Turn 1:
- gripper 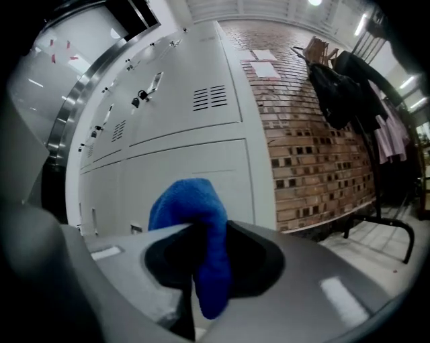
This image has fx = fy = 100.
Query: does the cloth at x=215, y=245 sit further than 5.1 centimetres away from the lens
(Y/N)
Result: Y
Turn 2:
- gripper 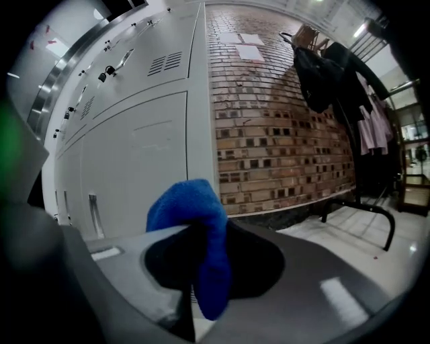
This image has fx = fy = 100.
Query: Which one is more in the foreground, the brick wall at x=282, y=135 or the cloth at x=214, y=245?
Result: the cloth
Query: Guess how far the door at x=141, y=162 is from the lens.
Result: 12.0 centimetres
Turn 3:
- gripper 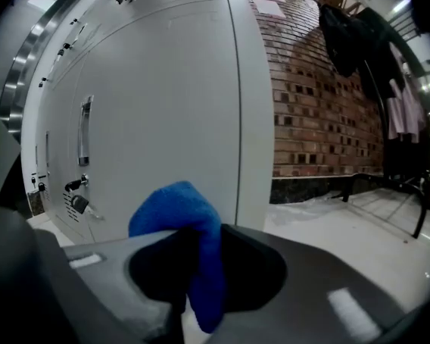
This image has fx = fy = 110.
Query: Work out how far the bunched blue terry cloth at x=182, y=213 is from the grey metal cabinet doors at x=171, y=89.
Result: 11.5 centimetres
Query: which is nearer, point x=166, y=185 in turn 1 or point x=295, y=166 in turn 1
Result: point x=166, y=185 in turn 1
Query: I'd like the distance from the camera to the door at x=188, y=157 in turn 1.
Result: 15.9 centimetres
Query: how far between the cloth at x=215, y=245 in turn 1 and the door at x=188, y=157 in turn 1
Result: 12.6 centimetres
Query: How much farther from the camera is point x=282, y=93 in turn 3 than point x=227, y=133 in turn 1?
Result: 30.2 centimetres
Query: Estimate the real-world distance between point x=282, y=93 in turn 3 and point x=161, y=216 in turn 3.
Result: 67.9 centimetres
